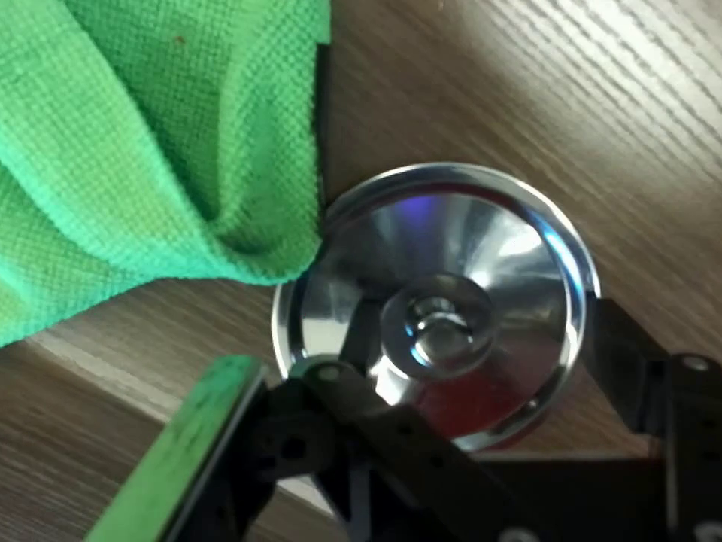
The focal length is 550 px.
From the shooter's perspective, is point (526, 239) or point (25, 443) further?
point (25, 443)

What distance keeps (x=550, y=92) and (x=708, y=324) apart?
3.69 inches

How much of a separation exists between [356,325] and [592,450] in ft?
0.339

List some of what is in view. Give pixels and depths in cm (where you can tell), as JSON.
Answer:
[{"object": "silver lid", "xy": [441, 342], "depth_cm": 16.1}, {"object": "green cloth", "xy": [162, 151]}]

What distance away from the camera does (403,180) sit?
0.515ft

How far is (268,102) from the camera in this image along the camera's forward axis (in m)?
0.139

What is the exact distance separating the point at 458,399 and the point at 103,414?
4.55 inches

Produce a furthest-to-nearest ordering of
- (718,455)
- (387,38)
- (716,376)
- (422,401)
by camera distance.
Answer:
(422,401) → (387,38) → (716,376) → (718,455)

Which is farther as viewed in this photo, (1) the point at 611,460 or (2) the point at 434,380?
(2) the point at 434,380

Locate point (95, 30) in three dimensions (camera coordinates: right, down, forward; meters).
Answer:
(-0.068, -0.061, 0.146)

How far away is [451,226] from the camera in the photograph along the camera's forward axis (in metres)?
0.156

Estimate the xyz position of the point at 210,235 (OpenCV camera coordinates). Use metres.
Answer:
(-0.035, -0.008, 0.133)

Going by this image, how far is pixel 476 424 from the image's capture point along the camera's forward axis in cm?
17.6

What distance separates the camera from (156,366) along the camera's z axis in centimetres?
18.0

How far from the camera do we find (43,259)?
15.2 cm

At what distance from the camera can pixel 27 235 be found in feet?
0.494

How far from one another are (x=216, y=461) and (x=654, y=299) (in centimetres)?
14.5

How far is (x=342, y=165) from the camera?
0.524 ft
